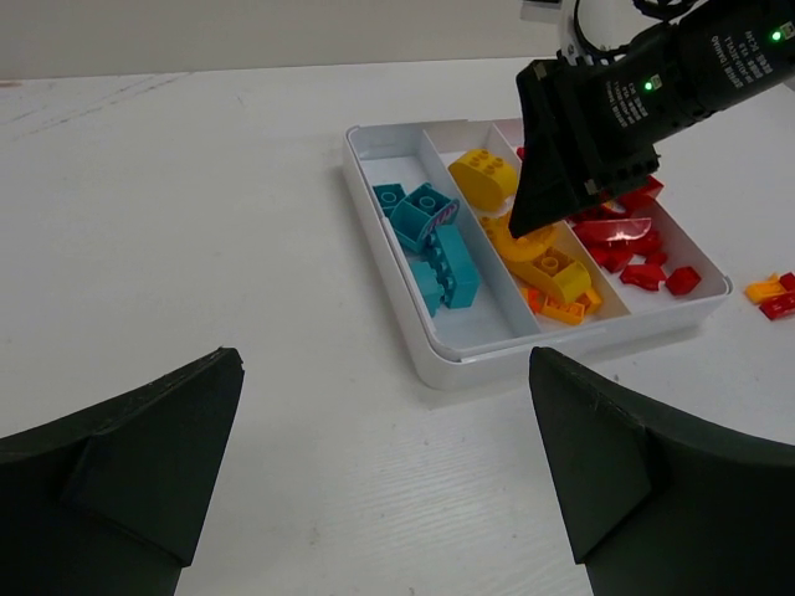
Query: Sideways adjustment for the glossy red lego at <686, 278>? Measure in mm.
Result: 255 millimetres right, more or less.
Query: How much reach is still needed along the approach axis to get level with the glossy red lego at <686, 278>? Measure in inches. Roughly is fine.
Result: Still 8 inches.
